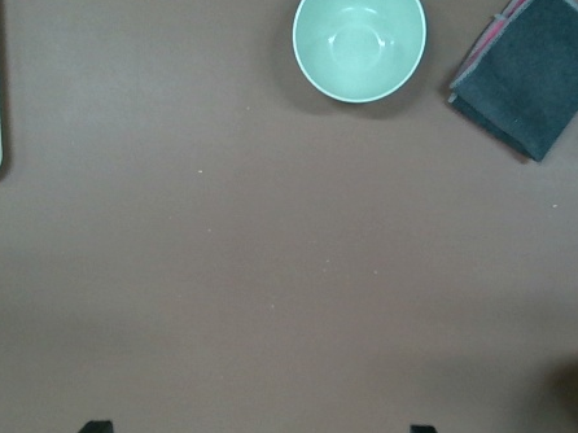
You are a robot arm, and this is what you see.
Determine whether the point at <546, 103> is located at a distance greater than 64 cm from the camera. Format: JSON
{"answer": false}
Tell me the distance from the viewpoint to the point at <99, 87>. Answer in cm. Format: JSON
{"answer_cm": 54.1}
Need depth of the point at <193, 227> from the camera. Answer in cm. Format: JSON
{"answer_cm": 54.4}
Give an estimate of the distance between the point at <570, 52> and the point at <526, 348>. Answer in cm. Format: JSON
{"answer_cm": 30.0}
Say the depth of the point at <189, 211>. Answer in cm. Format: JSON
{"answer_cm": 54.3}
